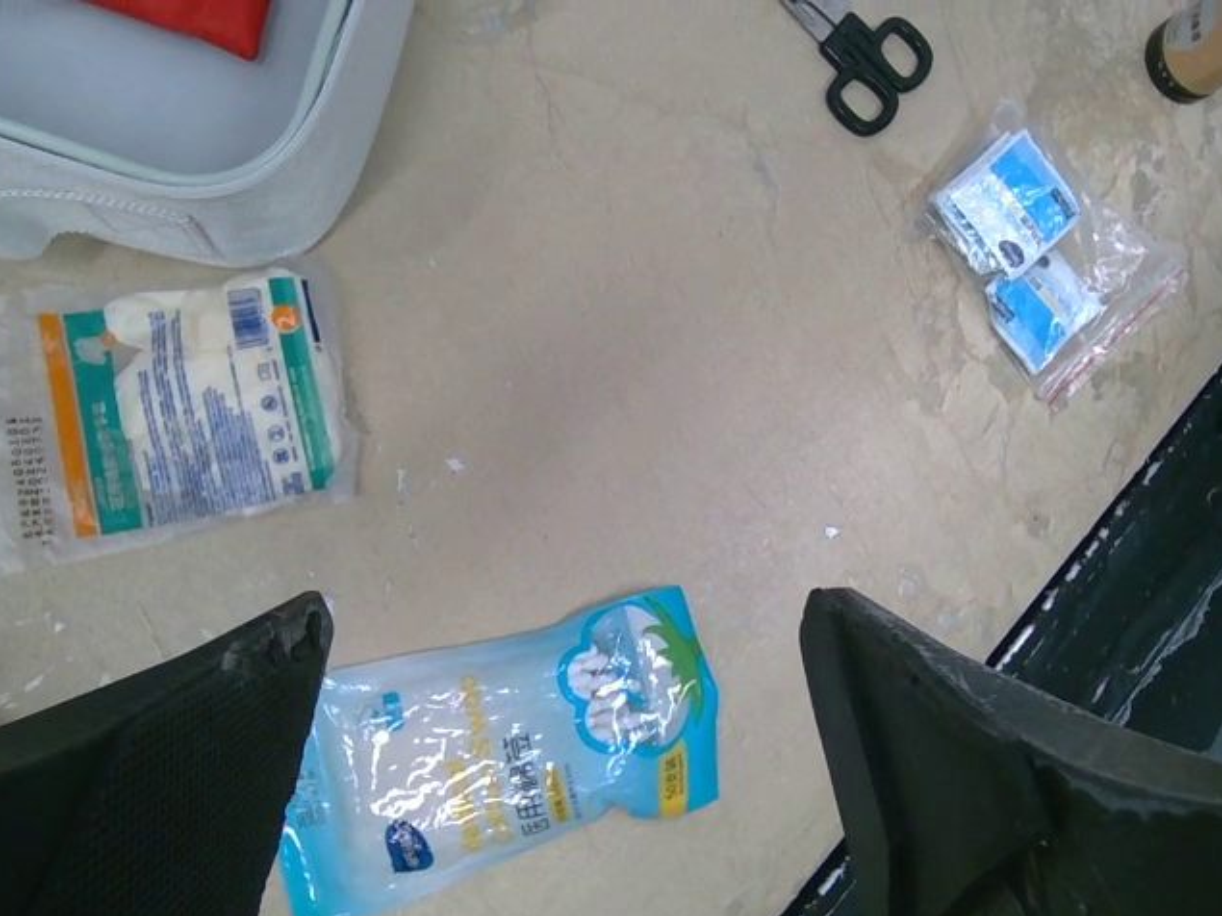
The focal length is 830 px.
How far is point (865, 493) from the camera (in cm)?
37.1
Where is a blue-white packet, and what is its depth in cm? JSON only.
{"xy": [499, 751], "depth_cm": 31.0}
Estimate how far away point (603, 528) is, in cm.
34.1
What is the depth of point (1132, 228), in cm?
38.6
